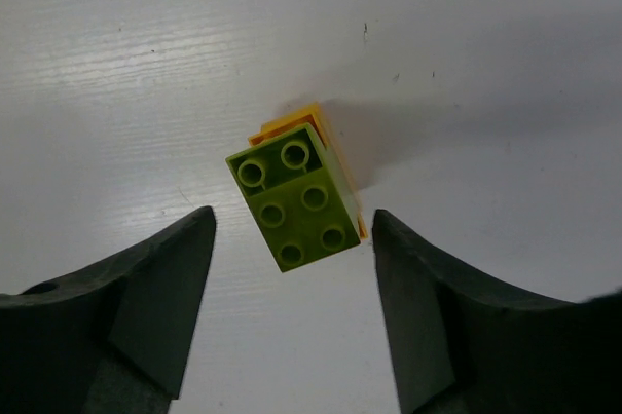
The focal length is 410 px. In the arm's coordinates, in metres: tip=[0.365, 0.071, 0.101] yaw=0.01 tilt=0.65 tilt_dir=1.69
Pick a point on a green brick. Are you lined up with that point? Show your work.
Green brick: pixel (294, 188)
Where the gripper would land if lowered vertically: (291, 218)
Error right in the image ≈ 0.002 m
Error up in the image ≈ 0.014 m
Image right, in the arm's axes = (cos(yaw), sin(yaw)) = (cos(0.01), sin(0.01)) = (1.000, 0.010)
Image up, in the arm's axes = (-sin(yaw), cos(yaw)) = (-0.010, 1.000)
Move = error right * image right + error up * image up = 0.002 * (1.000, 0.010) + 0.014 * (-0.010, 1.000) = (0.002, 0.014) m
New position = tip + move = (0.365, 0.071) + (0.002, 0.014) = (0.367, 0.085) m
Distance to move = sqrt(0.002^2 + 0.014^2) = 0.014 m
Lined up (within 0.02 m)? 0.014 < 0.02, so yes
